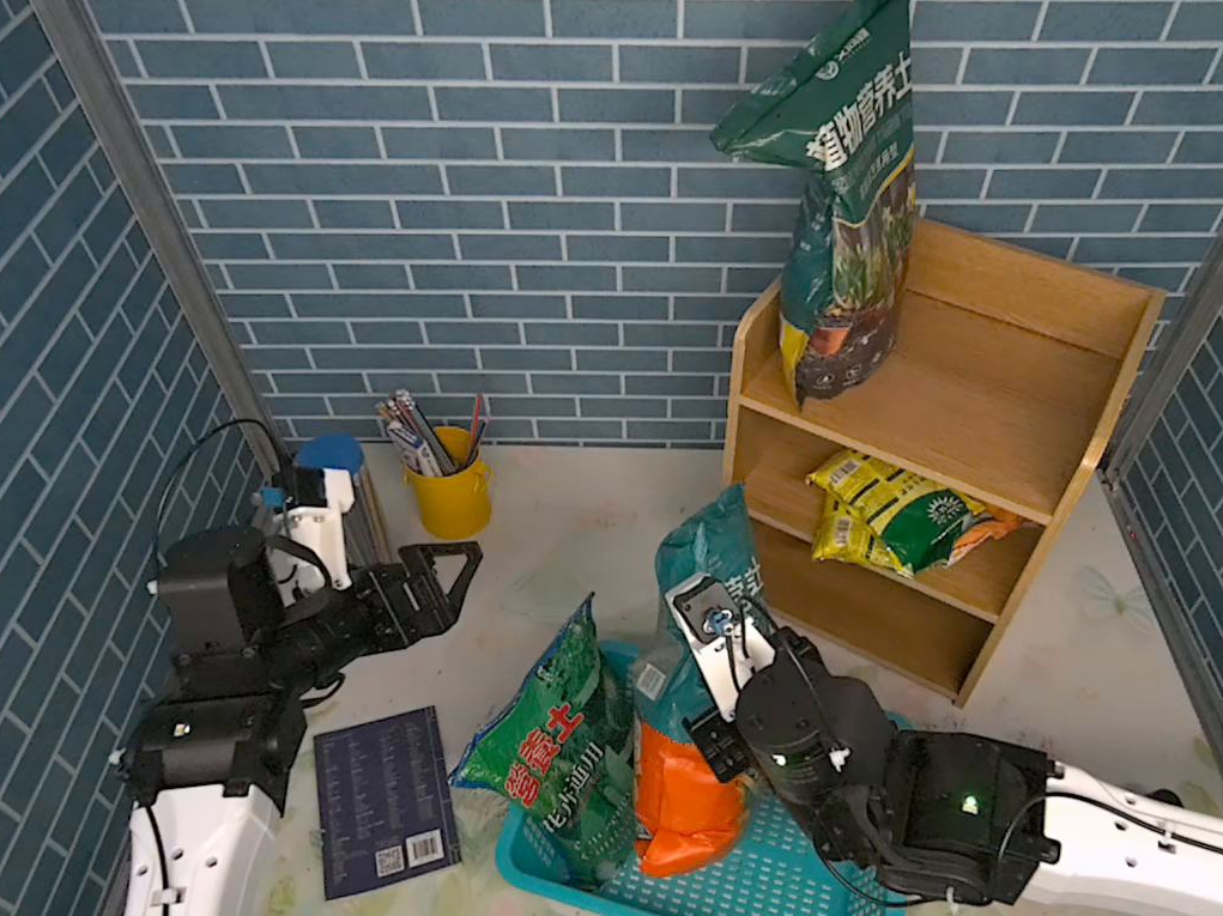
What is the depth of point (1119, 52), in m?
0.857
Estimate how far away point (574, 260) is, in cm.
102.9
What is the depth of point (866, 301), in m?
0.743
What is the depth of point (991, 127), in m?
0.909
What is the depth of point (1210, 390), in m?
1.076
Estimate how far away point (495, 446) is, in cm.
125.8
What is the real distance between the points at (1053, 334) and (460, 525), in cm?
72.0
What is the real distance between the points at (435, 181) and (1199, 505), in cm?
98.4
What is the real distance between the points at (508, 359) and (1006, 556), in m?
0.653
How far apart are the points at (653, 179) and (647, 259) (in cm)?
9.3
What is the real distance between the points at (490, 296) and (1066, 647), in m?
0.807
